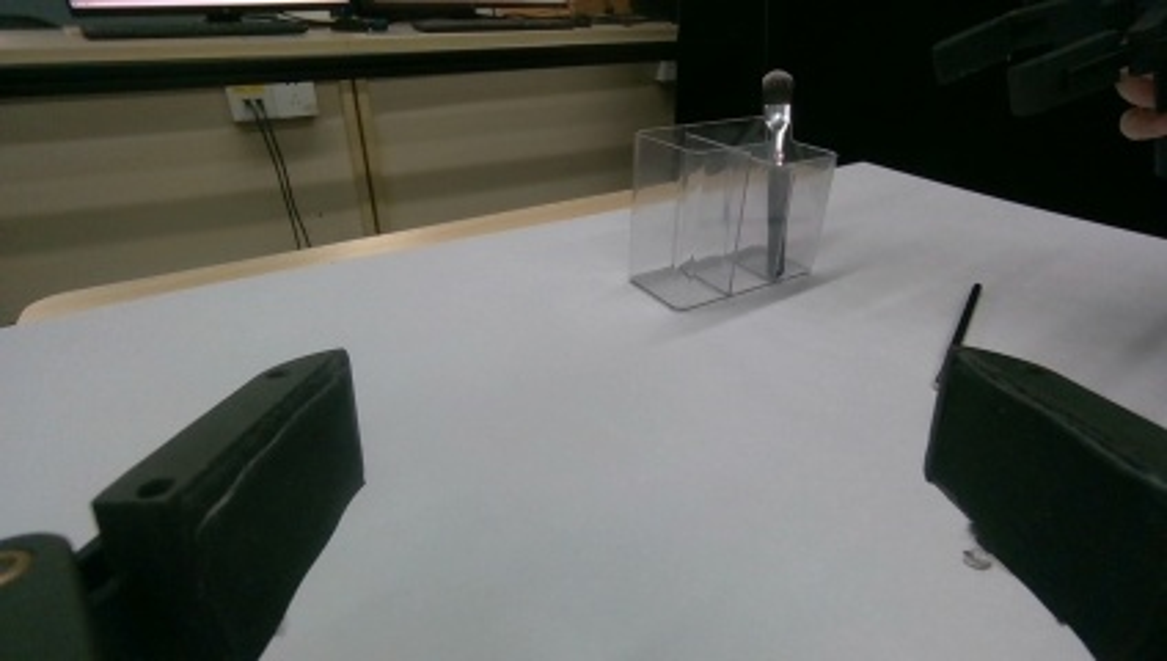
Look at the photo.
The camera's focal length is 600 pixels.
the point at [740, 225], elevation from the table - 2.0 in
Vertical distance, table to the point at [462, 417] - 0.0 in
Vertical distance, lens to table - 7.0 in
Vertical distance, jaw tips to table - 4.5 in
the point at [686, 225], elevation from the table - 2.2 in
